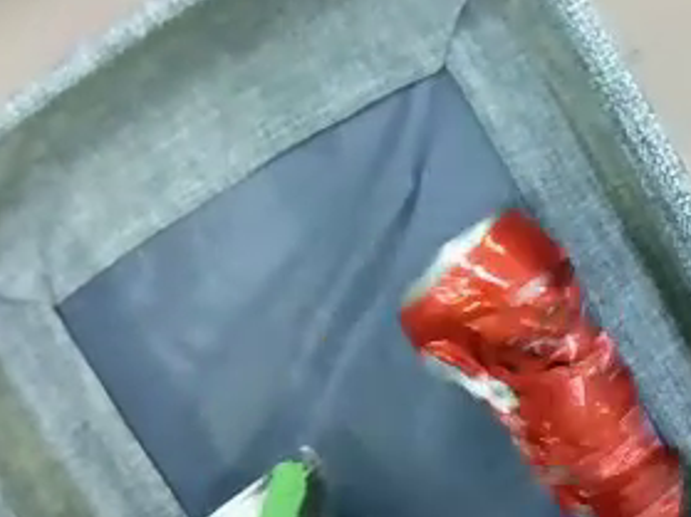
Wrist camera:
I'd like the distance from the camera to the spot at pixel [159, 122]. Use cm.
=> About 29.0 cm.
Find the real distance, not the image one, between the spot at pixel [38, 354] and the spot at pixel [159, 122]. Use cm.
=> About 9.2 cm.
In this picture, how far from the camera is the spot at pixel [652, 364] in cm?
=> About 29.1 cm.
If you measured from the camera, would the spot at pixel [18, 33] or the spot at pixel [251, 11] be closer?
=> The spot at pixel [251, 11].
